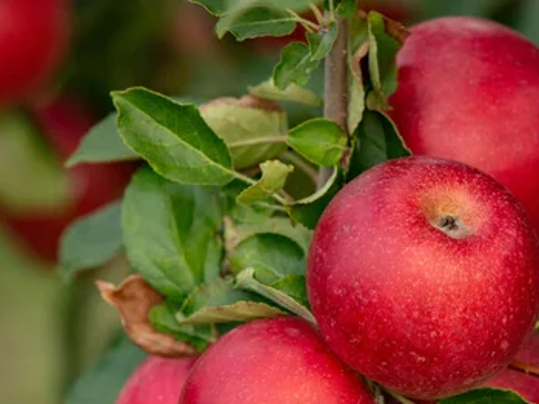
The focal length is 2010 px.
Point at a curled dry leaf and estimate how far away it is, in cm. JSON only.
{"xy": [139, 316], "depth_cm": 70.6}
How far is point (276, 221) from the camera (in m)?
0.69
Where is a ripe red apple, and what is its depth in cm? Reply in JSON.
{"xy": [425, 275], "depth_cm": 60.2}
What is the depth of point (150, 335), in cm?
70.0
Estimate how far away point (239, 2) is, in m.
0.63
